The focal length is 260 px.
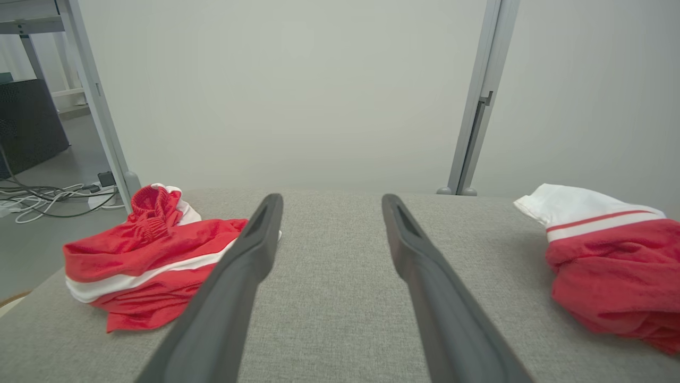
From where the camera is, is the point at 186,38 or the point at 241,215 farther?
the point at 186,38

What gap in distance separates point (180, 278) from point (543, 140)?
810 millimetres

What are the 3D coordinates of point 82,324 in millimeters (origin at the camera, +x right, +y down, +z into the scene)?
(-229, 124, 221)

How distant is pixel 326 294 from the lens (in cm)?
24.5

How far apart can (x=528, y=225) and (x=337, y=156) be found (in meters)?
0.478

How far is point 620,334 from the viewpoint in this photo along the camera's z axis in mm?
198

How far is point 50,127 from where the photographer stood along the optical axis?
1535 mm

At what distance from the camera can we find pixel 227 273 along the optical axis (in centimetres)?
7.0

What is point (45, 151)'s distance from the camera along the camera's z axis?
150.3cm

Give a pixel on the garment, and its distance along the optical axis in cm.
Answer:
[611,266], 18.9 cm

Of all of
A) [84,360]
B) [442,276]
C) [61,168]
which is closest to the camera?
[442,276]

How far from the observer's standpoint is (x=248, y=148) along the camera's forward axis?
29.16 inches

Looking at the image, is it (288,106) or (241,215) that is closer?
(241,215)

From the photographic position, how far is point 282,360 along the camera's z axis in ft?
0.635

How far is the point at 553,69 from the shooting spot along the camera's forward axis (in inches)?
22.81

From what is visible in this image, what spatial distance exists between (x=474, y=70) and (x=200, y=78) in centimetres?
67.8

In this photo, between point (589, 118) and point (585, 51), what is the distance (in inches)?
6.34

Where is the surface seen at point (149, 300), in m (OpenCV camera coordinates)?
(-0.160, 0.097, 0.216)
